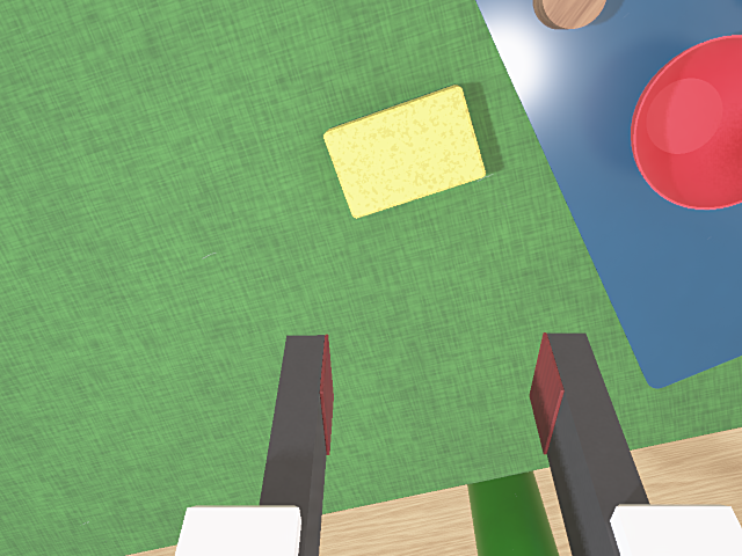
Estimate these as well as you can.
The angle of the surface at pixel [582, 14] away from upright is 90°.
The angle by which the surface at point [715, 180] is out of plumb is 27°.
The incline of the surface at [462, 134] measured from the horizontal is 0°.
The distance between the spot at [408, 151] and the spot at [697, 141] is 21cm.
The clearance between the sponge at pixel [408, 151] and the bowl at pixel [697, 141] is 10cm.
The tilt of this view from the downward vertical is 21°.
